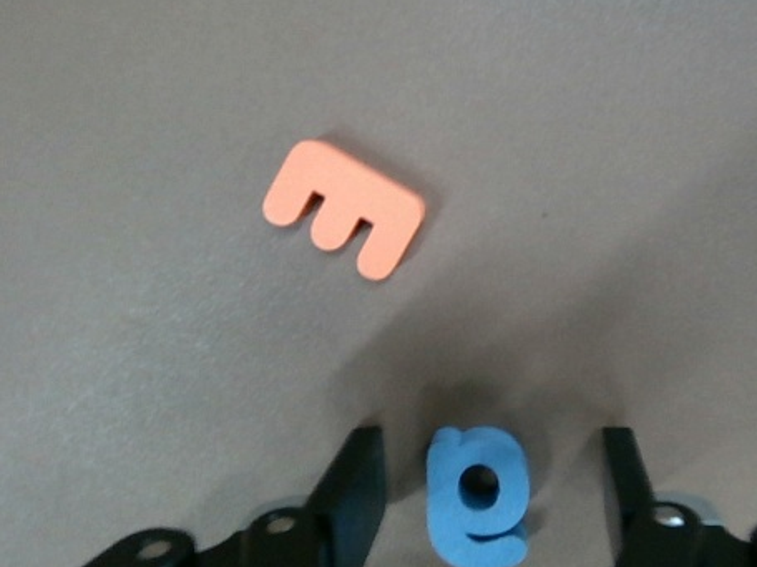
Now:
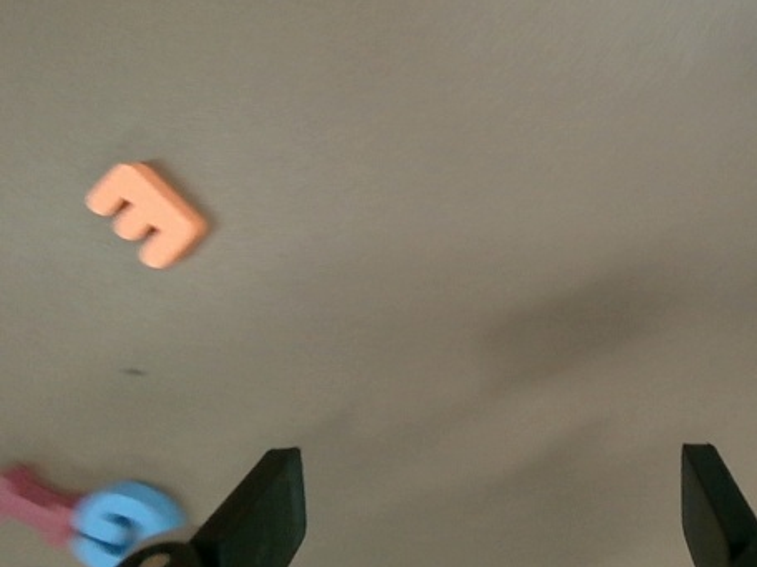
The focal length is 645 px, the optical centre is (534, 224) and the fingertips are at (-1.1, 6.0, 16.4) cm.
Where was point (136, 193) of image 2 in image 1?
[328, 178]
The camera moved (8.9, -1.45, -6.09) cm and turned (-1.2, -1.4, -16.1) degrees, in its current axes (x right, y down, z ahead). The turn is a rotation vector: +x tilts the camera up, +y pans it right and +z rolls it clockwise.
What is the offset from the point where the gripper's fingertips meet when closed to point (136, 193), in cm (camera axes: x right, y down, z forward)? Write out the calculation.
Match in image 1: (328, 178)
Lens distortion: small
Corrected for the turn = (328, 178) rotated by (1.2, 1.4, 16.1) degrees = (367, 112)
Parallax in x = 367 - 136 = 231 px
Pixels from centre = 367 - 534 = -167 px
Depth = (focal length * move right - pixels from centre * move ahead) / parallax = (645 * 8.9 - (-167) * (-6.09)) / 231 = (5740.5 - 1017.03) / 231 = 4723.47 / 231 = 20.4 cm
Right of the camera = (x - centre x) * depth / focal length = (136 - 534) * 20.4 / 645 = -12.6 cm
Down from the camera = (y - centre y) * depth / focal length = (193 - 224) * 20.4 / 645 = -1.0 cm
Offset = (right, down, depth) - fingertips = (-12.6, -1.0, 20.4) - (-1.1, 6.0, 16.4) = (-11.5, -7.0, 4.0) cm
Is that point where the fingertips would close? no
